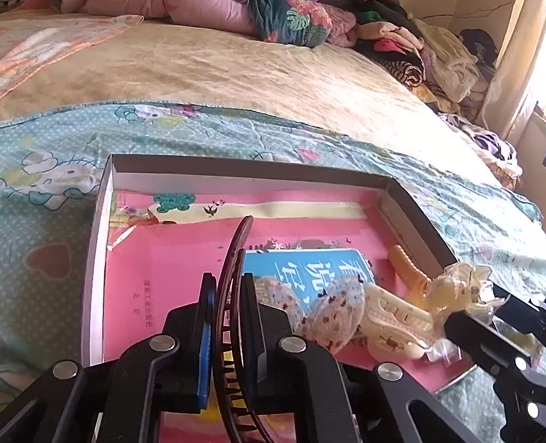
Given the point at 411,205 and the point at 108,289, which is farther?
the point at 411,205

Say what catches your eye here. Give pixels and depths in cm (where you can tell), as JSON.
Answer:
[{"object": "blue card", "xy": [308, 269], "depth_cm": 24.6}, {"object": "shallow box", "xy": [404, 198], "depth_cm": 33.0}, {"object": "dark red banana clip", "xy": [234, 292]}]

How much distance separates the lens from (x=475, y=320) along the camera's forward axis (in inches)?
4.93

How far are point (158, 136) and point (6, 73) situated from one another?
37.5cm

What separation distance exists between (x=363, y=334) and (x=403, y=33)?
169.5cm

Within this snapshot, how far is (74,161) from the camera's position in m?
0.255

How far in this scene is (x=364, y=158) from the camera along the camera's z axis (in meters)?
0.431

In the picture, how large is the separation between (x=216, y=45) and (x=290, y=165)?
0.651 m

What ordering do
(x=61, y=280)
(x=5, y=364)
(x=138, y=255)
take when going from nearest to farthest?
1. (x=5, y=364)
2. (x=61, y=280)
3. (x=138, y=255)

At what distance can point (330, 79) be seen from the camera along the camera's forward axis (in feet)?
2.516

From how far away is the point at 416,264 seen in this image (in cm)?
30.1

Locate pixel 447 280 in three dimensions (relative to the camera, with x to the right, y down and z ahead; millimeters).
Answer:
(98, 33, 152)

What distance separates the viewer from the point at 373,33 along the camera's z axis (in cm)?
139.6

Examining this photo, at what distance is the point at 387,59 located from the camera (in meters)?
1.413

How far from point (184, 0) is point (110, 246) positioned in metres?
1.024

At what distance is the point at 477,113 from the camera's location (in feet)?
4.978

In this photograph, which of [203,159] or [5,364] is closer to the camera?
[5,364]

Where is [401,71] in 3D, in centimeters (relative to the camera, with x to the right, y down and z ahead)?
(69.7, -76.0, 139.1)
